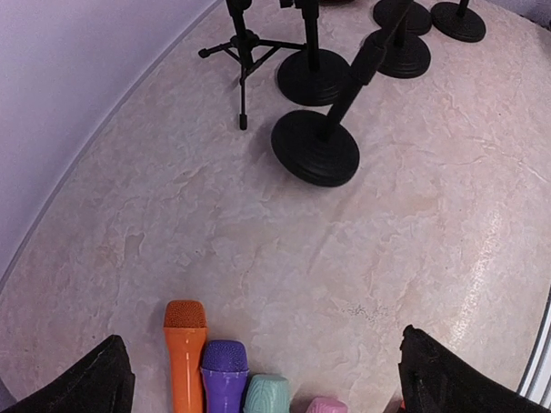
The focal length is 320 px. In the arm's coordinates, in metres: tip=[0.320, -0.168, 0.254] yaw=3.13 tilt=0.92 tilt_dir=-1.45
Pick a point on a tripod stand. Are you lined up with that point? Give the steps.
Tripod stand: at (238, 1)
Going straight down, the gripper lands at: (305, 344)
Error right in the picture ≈ -0.041 m
Error up in the picture ≈ 0.369 m
Picture right, in the arm's axes = (cos(yaw), sin(yaw)) = (cos(3.13), sin(3.13)) = (-1.000, 0.012)
Picture up, in the arm's axes = (-sin(yaw), cos(yaw)) = (-0.012, -1.000)
Move = error right * picture right + error up * picture up = -0.041 * (-1.000, 0.012) + 0.369 * (-0.012, -1.000) = (0.037, -0.369) m
New position = tip + move = (0.320, -0.168) + (0.037, -0.369) = (0.357, -0.537) m
Distance to move = sqrt(0.037^2 + (-0.369)^2) = 0.371 m
Lined up (within 0.02 m)? 0.371 >= 0.02, so no
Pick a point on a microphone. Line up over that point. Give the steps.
Microphone: at (225, 365)
Going straight down, the gripper lands at: (305, 344)
Error right in the picture ≈ -0.074 m
Error up in the picture ≈ -0.018 m
Picture right, in the arm's axes = (cos(yaw), sin(yaw)) = (cos(3.13), sin(3.13)) = (-1.000, 0.012)
Picture up, in the arm's axes = (-sin(yaw), cos(yaw)) = (-0.012, -1.000)
Move = error right * picture right + error up * picture up = -0.074 * (-1.000, 0.012) + (-0.018) * (-0.012, -1.000) = (0.074, 0.017) m
New position = tip + move = (0.320, -0.168) + (0.074, 0.017) = (0.394, -0.151) m
Distance to move = sqrt(0.074^2 + 0.017^2) = 0.076 m
Lined up before moving (within 0.02 m)? 0.076 >= 0.02, so no
